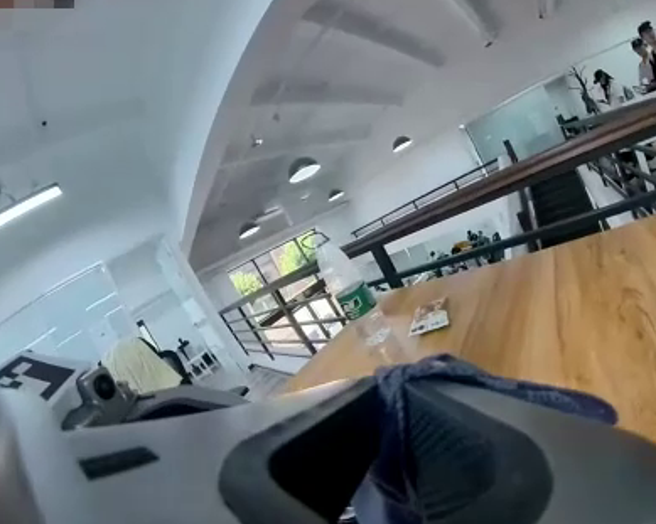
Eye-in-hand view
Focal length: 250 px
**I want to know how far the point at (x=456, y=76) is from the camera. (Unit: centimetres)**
400.5 cm, roughly.

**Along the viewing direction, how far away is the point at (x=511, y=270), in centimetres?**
The camera is 54.3 cm from the point at (x=511, y=270).

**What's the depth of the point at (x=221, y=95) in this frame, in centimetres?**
That's 138.4 cm.

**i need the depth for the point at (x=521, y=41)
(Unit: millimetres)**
It's about 2836 mm away.

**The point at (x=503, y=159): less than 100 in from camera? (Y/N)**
N

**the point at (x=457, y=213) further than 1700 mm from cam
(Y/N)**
N

